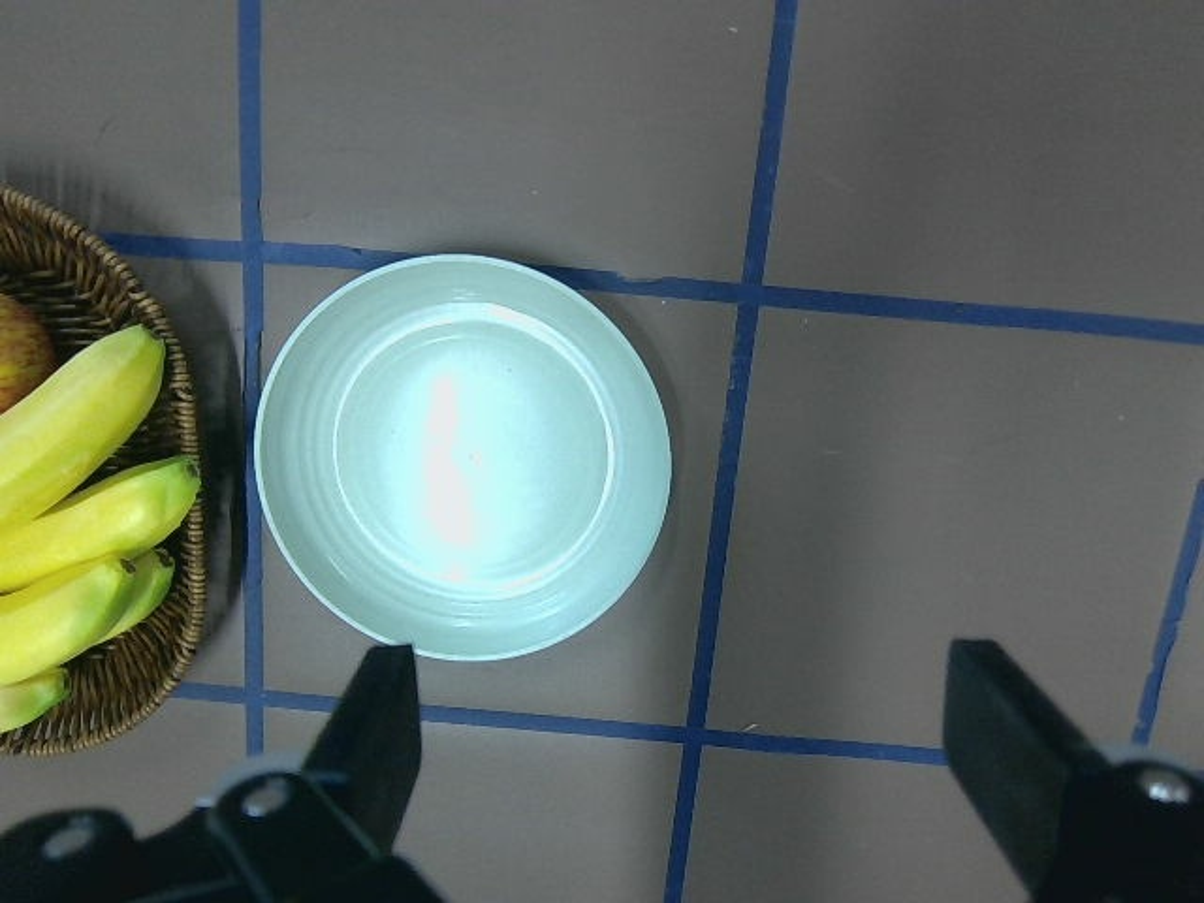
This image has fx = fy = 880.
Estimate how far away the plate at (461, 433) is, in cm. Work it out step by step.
Actual size ≈ 19.5 cm
Edges: (254, 457), (668, 457)
Size in the image = 668 - 254 = 414 px
Distance = focal length × actual size / size in the image = 880 × 19.5 / 414 = 41.4 cm
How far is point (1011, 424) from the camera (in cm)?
43.2
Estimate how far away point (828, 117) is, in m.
0.400
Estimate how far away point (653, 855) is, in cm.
49.6
